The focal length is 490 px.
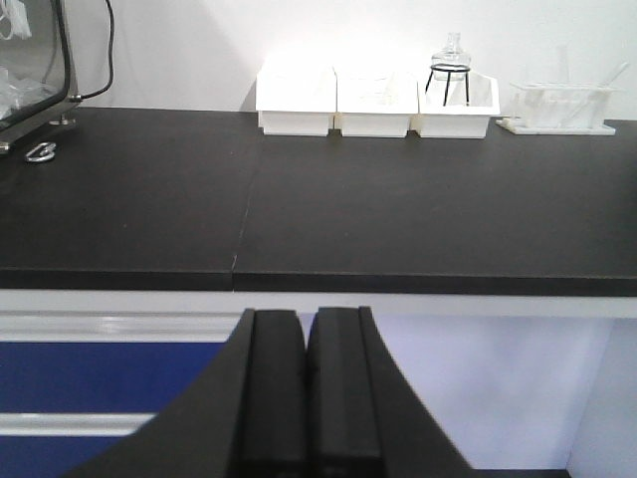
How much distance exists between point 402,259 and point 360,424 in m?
0.45

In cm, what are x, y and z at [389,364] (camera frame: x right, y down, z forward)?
(1.6, 2.9, 9.7)

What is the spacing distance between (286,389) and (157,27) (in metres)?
1.12

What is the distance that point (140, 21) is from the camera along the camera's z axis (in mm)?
1066

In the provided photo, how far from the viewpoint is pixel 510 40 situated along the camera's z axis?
110.1 centimetres

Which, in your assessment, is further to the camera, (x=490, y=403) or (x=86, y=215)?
(x=490, y=403)

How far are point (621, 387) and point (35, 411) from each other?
3.260ft

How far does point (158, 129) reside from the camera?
0.97 meters

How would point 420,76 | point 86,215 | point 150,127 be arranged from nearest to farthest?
point 86,215 < point 150,127 < point 420,76

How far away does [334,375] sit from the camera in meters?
0.09

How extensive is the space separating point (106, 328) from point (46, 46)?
0.61 meters

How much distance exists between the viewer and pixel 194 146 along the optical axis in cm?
87.0

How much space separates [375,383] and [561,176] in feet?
2.60

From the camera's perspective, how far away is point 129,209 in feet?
2.03

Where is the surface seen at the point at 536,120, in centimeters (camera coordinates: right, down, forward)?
(47.8, -20.1, 103.7)

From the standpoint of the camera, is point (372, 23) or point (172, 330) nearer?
point (172, 330)

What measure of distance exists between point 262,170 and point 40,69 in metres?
0.46

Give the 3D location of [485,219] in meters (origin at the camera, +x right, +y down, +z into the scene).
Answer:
(0.222, 0.003, 0.620)

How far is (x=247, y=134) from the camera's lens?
37.75 inches

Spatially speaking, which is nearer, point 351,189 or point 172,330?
point 172,330

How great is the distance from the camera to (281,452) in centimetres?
7.8

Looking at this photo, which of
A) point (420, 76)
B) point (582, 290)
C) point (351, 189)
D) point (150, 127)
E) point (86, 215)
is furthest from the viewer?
point (420, 76)

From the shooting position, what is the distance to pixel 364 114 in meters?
0.94
